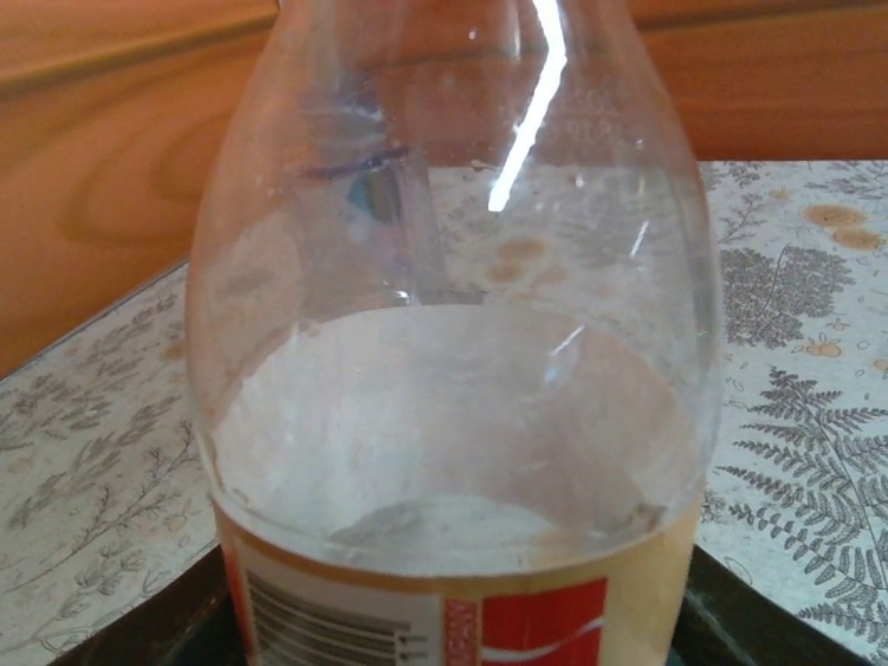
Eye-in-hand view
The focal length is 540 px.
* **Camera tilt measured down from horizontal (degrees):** 34
